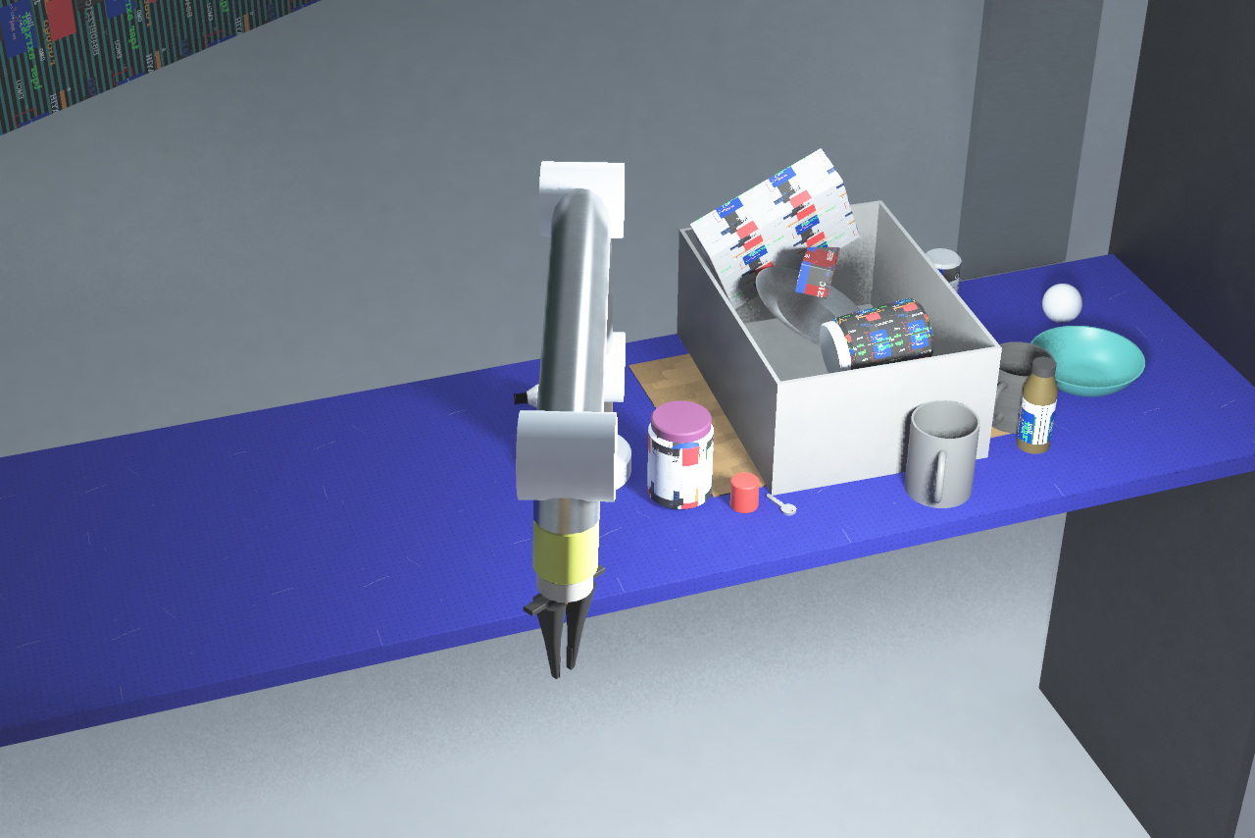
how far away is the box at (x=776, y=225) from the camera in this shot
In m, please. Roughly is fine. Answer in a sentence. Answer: That's 2.7m.
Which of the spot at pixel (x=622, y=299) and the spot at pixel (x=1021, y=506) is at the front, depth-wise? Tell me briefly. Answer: The spot at pixel (x=1021, y=506), by the look of it.
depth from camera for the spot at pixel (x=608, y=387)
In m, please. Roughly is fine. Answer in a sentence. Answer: That's 2.5m.
